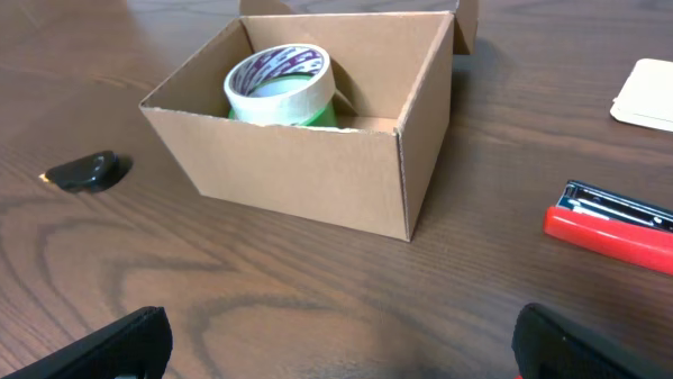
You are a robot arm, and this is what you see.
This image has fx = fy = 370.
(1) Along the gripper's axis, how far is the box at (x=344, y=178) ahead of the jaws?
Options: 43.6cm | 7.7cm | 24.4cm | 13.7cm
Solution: 13.7cm
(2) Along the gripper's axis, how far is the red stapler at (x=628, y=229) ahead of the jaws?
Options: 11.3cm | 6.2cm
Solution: 11.3cm
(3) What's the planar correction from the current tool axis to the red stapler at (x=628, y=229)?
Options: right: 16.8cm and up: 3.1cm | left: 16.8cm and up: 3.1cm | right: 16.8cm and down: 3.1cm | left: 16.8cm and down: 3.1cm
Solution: right: 16.8cm and down: 3.1cm
